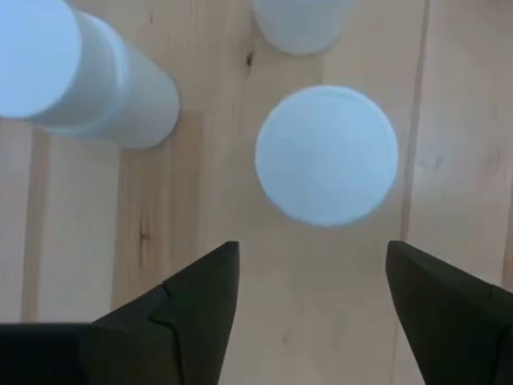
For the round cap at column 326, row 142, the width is 3.5 centimetres.
